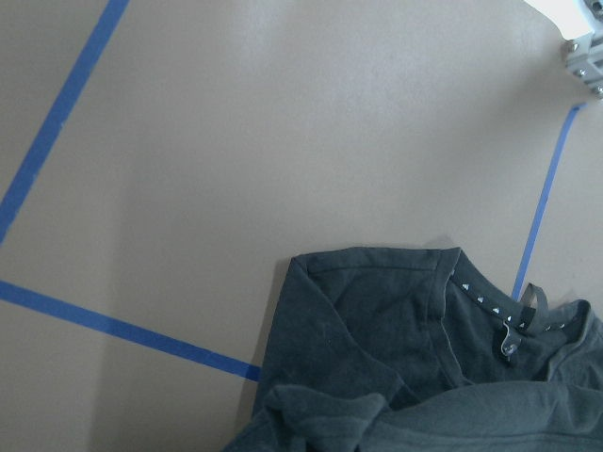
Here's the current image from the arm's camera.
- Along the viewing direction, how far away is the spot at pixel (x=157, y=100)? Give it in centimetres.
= 28.3
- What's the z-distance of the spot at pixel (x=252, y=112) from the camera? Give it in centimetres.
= 30.9
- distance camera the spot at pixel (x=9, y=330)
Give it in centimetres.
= 24.8
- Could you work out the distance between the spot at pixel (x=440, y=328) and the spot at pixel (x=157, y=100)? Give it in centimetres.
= 27.7
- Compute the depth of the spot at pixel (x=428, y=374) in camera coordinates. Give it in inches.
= 14.2
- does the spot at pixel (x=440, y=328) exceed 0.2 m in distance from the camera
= Yes.
